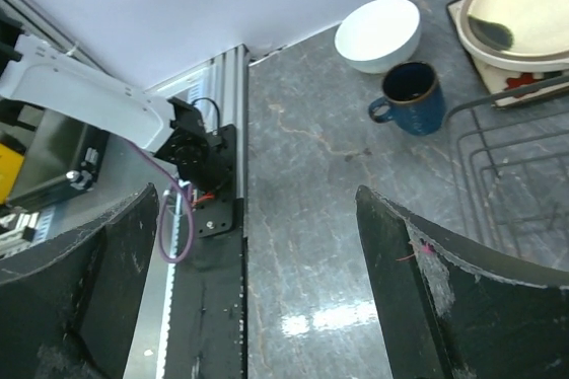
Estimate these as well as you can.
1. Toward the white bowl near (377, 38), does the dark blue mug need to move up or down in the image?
up
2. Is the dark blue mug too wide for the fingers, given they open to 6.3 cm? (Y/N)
Y
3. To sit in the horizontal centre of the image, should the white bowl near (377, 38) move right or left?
left
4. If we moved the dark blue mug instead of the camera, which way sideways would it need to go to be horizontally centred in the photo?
left
